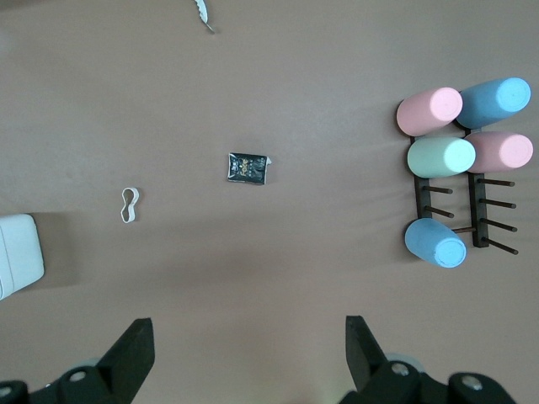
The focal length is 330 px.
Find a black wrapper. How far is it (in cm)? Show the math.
Pixel: (249, 168)
Endpoints: (228, 167), (266, 170)
Apparent span = sqrt((266 - 228)^2 + (170 - 167)^2) = 38 px
True span: about 7.6 cm
Distance = focal length * true span / apparent span = 330 * 7.6 / 38 = 66.0 cm
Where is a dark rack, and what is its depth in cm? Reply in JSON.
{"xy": [478, 210], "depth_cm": 65.1}
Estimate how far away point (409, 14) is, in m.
0.618
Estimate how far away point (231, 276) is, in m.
0.681
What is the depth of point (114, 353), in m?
0.118
